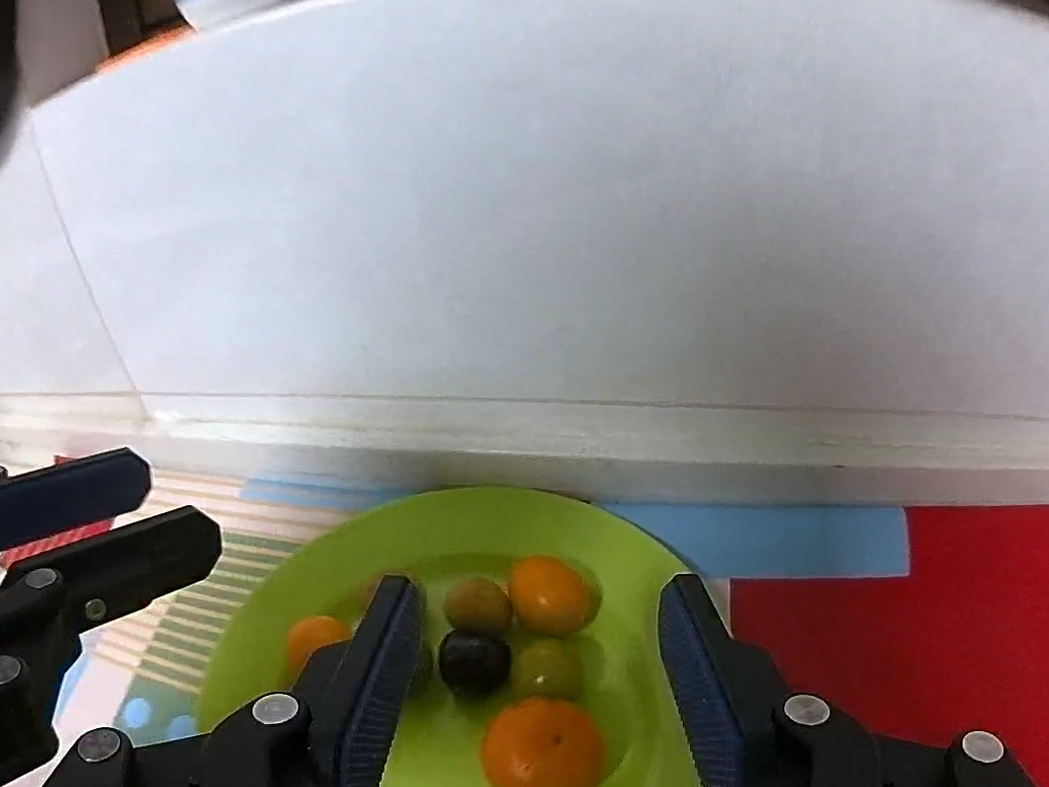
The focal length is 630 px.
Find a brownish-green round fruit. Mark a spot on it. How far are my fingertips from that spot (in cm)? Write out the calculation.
Where the fingertips would meet: pixel (545, 594), depth ≈ 12.9 cm
Brownish-green round fruit: pixel (478, 602), depth ≈ 24.4 cm
Forward = object depth − fingertip depth = 24.4 − 12.9 = 11.5 cm
Right of the fingertips ≈ -2.6 cm
Down from the fingertips ≈ 3.6 cm
Total distance = √(forward² + right² + down²) = √(11.5² + (-2.6)² + 3.6²) = 12.3 cm
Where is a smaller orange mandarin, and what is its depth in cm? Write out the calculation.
Position in the image: (552, 594)
Edge pixels: (509, 596), (596, 596)
Size in pixels = 596 − 509 = 87 px
Real size ≈ 3.5 cm
Distance = focal length × real size / size in pixels = 630 × 3.5 / 87 = 25.3 cm
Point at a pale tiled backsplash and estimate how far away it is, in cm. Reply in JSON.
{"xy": [632, 212], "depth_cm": 21.8}
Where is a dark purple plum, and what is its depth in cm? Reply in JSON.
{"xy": [475, 660], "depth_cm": 22.4}
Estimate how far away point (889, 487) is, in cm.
26.3
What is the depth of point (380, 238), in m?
0.239
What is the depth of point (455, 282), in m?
0.248
